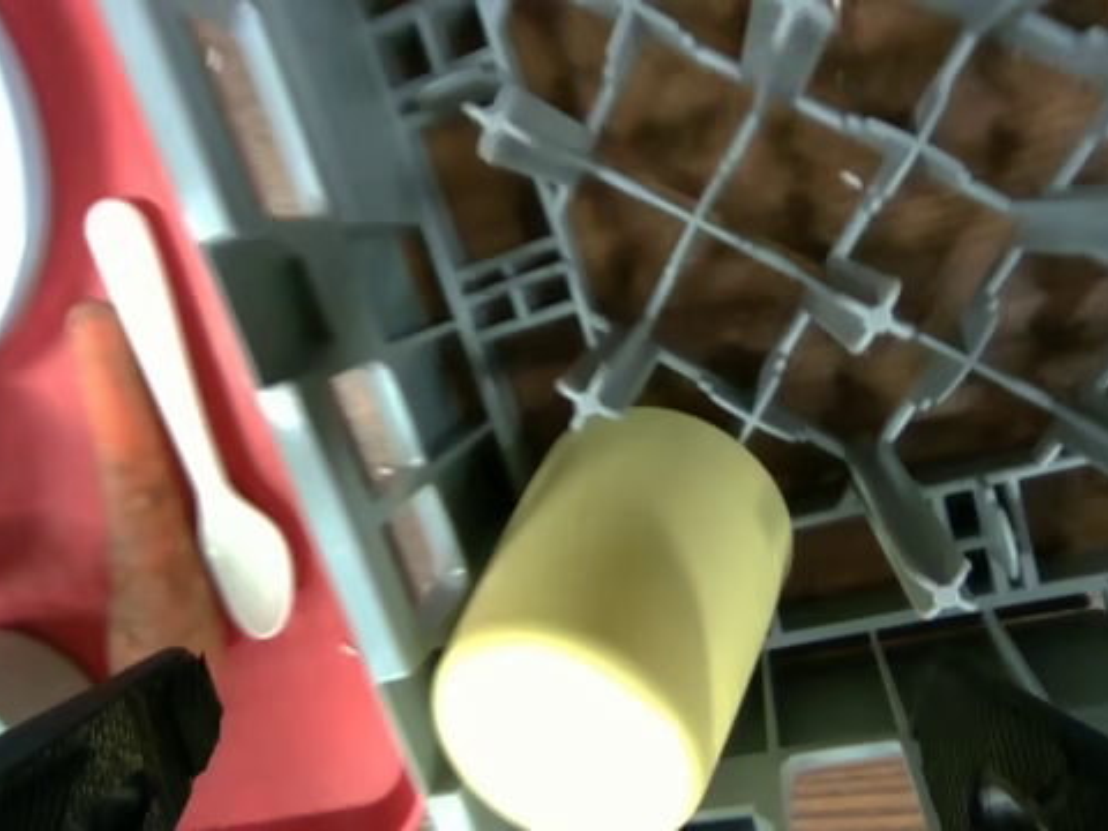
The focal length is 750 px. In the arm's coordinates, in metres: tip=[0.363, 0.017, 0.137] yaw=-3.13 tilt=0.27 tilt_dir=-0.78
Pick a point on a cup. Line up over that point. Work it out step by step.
Cup: at (615, 612)
Going straight down, the gripper lands at: (625, 497)
Error right in the picture ~ 0.002 m
Error up in the picture ~ -0.012 m
Picture right, in the arm's axes = (cos(yaw), sin(yaw)) = (cos(-3.13), sin(-3.13)) = (-1.000, -0.012)
Picture up, in the arm's axes = (-sin(yaw), cos(yaw)) = (0.012, -1.000)
Move = error right * picture right + error up * picture up = 0.002 * (-1.000, -0.012) + (-0.012) * (0.012, -1.000) = (-0.002, 0.012) m
Target = tip + move = (0.363, 0.017) + (-0.002, 0.012) = (0.361, 0.029) m
Length of the move = sqrt((-0.002)**2 + 0.012**2) = 0.012 m
Lined up already (within 0.02 m)? 0.012 < 0.02, so yes
